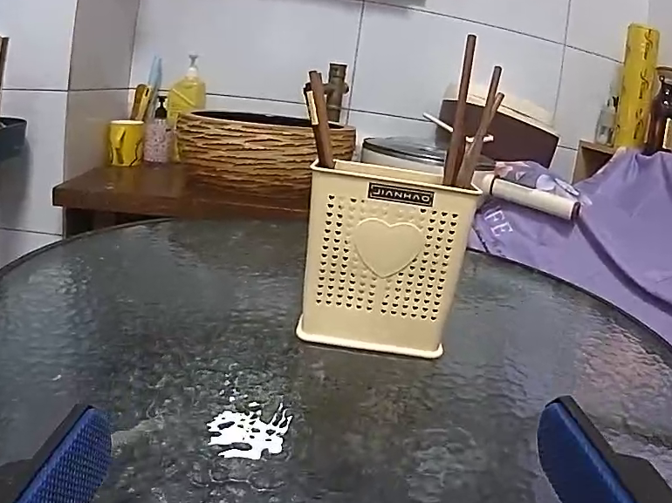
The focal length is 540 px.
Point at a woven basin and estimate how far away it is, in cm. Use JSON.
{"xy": [227, 150], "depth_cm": 97.5}
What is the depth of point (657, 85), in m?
1.20
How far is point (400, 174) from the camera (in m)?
0.49
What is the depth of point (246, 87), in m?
1.34
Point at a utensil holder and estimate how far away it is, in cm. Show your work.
Pixel: (387, 233)
Edges: (307, 248), (460, 269)
Apparent size = √((460 - 307)² + (269 - 248)²) = 154 px
True size ≈ 13.1 cm
Distance = focal length × true size / apparent size = 540 × 13.1 / 154 = 45.9 cm
